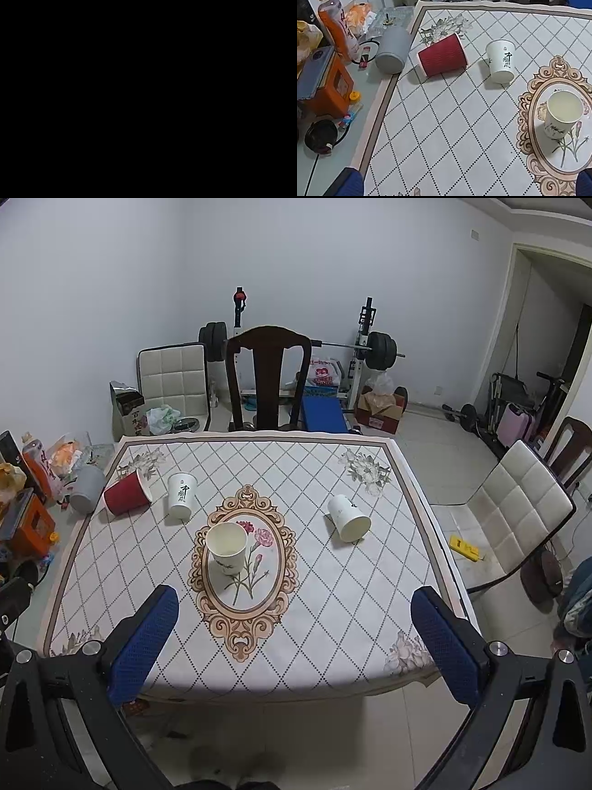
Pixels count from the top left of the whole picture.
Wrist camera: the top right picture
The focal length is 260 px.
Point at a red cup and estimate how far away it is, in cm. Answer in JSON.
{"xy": [442, 60], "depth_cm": 58.6}
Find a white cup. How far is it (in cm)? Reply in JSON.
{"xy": [563, 116], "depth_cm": 44.0}
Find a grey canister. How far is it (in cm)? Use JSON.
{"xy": [393, 49], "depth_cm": 60.1}
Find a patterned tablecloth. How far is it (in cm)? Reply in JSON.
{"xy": [466, 145], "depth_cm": 51.1}
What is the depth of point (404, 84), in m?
0.619
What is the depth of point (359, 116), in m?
0.578
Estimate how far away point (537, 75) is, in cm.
61.0
